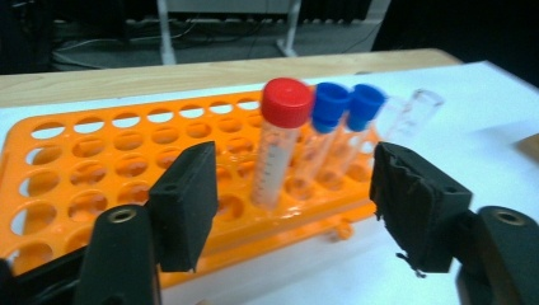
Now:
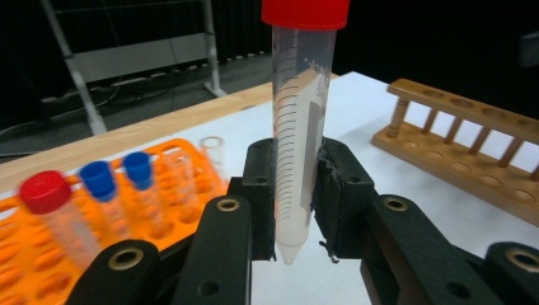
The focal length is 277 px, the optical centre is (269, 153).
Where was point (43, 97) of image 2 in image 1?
[128, 17]
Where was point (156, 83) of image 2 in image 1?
[229, 28]
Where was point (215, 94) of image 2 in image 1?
[285, 54]
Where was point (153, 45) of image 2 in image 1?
out of view
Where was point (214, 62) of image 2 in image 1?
[293, 20]
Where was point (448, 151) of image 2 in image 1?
out of view
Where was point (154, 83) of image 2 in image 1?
[227, 28]
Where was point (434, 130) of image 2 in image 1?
out of view
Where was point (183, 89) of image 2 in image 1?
[254, 41]
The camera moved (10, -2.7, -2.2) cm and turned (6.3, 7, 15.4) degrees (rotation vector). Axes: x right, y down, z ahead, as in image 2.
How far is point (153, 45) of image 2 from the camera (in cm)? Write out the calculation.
Match in image 1: out of view, so can't triangulate
Depth by eye ≈ 157.4 cm
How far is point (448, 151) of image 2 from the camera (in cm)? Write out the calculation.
Match in image 1: out of view, so can't triangulate
Depth by eye ≈ 33.7 cm
